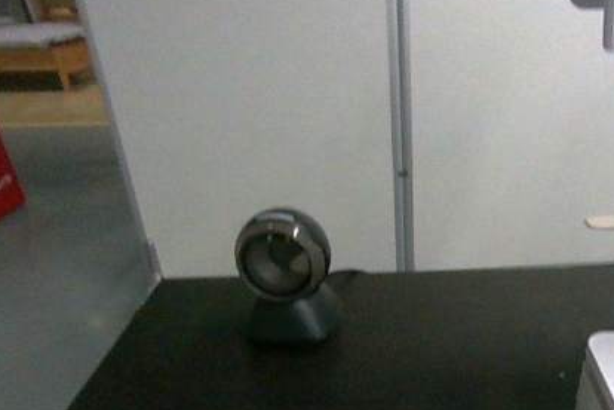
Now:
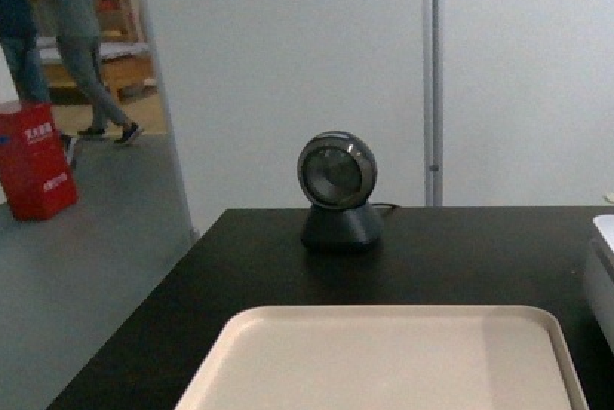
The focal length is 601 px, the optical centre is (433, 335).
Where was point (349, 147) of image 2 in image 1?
[294, 232]
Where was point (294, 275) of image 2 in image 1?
[235, 386]
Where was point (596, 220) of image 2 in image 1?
[592, 341]
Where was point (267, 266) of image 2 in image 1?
[204, 372]
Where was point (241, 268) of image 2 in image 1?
[172, 375]
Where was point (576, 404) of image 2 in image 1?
out of view
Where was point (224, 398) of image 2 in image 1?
out of view
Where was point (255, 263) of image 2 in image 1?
[190, 368]
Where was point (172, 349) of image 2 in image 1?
out of view
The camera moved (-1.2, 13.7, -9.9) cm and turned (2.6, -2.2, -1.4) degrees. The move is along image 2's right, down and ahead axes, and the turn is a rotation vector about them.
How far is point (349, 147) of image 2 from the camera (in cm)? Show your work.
In image 1: (294, 232)
Lens distortion: small
With the camera's turn undone = (294, 232) rotated by (-2.6, 2.2, 1.4) degrees = (321, 258)
Disparity in y = 258 - 147 = 111 px
Pixels from centre = 258 - 335 = -77 px
Depth = (focal length * move down - pixels from centre * move ahead) / disparity = (601 * 13.7 - (-77) * (-9.9)) / 111 = (8233.7 - 762.3) / 111 = 7471.4 / 111 = 67.3 cm
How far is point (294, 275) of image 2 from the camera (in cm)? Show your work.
In image 1: (235, 386)
Lens distortion: small
With the camera's turn undone = (235, 386) rotated by (-2.6, 2.2, 1.4) degrees = (258, 408)
Disparity in y = 408 - 275 = 133 px
Pixels from centre = 408 - 335 = 73 px
Depth = (focal length * move down - pixels from centre * move ahead) / disparity = (601 * 13.7 - 73 * (-9.9)) / 133 = (8233.7 - (-722.7)) / 133 = 8956.4 / 133 = 67.3 cm
